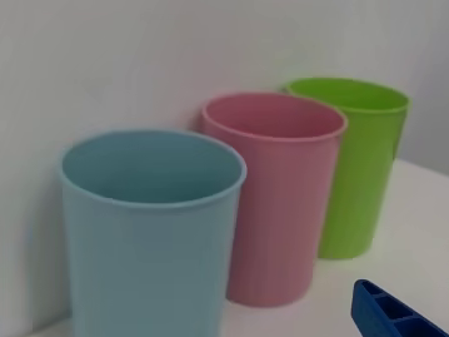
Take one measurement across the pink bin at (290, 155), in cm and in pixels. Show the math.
True size ≈ 26.6 cm
Edges: (275, 93), (275, 305)
Size in pixels = 305 - 93 = 212 px
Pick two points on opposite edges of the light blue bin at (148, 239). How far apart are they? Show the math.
True size ≈ 14.1 cm
Edges: (69, 269), (228, 269)
Size in pixels = 228 - 69 = 159 px
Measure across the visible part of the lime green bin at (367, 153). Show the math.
True size ≈ 22.8 cm
Edges: (345, 79), (375, 231)
Size in pixels = sqrt((375 - 345)^2 + (231 - 79)^2) = 155 px
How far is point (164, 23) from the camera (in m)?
0.527
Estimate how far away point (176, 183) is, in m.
0.514
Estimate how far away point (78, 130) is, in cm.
49.9
